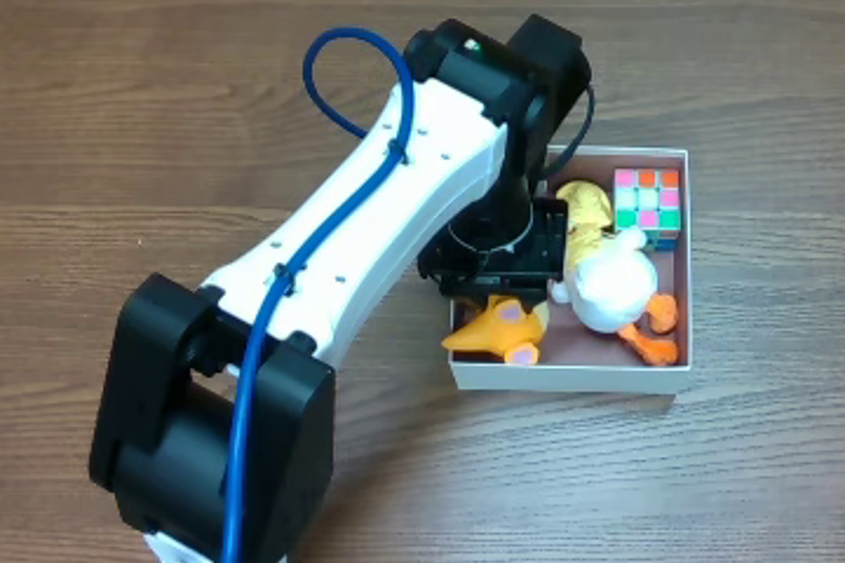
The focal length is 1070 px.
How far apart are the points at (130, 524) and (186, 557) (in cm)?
3.1
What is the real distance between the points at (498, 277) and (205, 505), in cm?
29.4
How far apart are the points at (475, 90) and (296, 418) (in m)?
0.210
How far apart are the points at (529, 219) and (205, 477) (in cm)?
29.9
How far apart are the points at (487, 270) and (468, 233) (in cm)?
4.1
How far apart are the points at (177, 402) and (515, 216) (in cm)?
26.1
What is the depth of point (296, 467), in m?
0.461
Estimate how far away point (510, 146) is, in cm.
58.8
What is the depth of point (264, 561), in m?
0.484
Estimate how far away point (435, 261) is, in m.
0.732
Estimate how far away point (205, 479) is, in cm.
47.6
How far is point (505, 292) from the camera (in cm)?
74.2
